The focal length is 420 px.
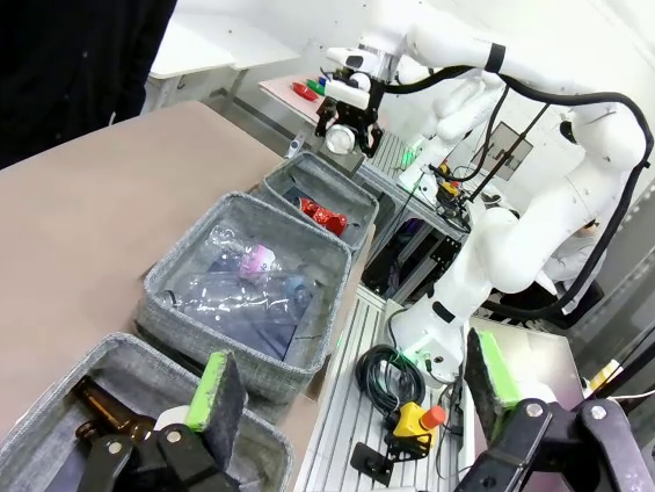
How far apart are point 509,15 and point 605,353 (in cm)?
243.5

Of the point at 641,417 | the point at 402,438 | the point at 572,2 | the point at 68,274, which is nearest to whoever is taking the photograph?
the point at 68,274

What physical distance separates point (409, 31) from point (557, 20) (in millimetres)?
2734

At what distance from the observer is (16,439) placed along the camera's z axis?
23.7 centimetres

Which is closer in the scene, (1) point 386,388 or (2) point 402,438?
(2) point 402,438

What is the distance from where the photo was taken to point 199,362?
450mm

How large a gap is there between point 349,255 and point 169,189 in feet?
1.131

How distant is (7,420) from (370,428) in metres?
0.623

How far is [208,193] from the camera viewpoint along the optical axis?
772 mm

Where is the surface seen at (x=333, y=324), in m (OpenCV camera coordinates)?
(0.007, 0.100, 0.531)

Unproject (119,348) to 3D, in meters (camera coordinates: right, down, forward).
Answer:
(-0.206, 0.102, 0.374)

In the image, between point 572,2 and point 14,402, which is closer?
point 14,402

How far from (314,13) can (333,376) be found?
10.117 feet

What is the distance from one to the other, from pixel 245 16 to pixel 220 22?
2.017 ft

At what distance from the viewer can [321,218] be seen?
2.884 feet

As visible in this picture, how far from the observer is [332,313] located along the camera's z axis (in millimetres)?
549

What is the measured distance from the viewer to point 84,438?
0.332 meters

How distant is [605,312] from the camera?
92.61 inches

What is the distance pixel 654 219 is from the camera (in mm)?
2417

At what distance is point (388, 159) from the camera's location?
215.2 cm

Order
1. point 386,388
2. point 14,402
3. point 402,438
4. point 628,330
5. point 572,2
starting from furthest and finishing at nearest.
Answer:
point 572,2 > point 628,330 > point 386,388 > point 402,438 > point 14,402

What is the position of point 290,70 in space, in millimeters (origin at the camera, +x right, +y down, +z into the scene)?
(-314, -1467, 3304)

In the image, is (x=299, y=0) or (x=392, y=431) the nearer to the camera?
(x=392, y=431)
